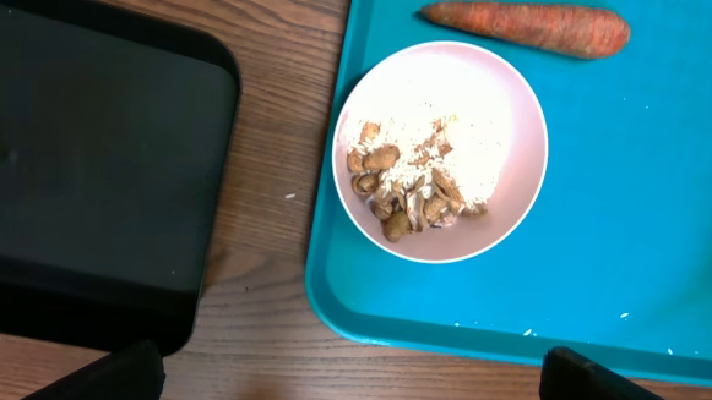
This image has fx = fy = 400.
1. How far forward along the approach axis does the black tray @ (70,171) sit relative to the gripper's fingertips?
16.1cm from the fingertips.
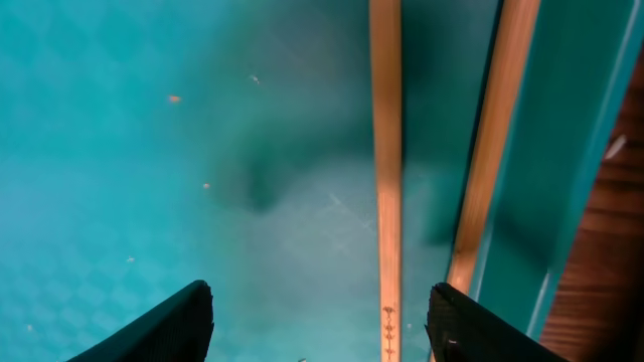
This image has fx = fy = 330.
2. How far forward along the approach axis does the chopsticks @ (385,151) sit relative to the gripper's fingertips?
1.9cm from the fingertips.
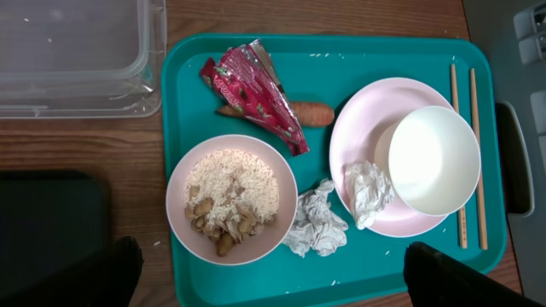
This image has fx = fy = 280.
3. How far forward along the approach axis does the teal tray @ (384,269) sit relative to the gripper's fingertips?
16.9cm from the fingertips.
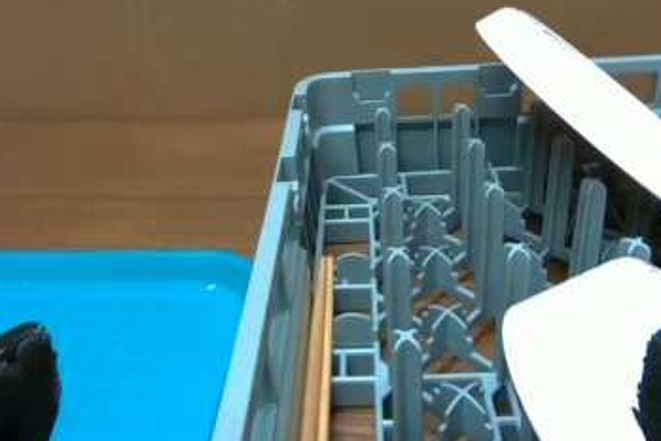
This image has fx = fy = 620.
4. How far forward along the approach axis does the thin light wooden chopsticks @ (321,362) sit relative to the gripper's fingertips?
15.8cm from the fingertips.
